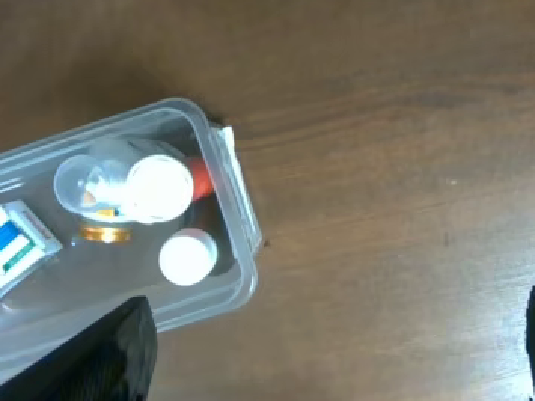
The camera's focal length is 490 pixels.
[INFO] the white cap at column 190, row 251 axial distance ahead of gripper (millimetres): 155
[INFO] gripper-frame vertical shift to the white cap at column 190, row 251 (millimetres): down by 99
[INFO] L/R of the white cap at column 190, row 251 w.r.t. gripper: left
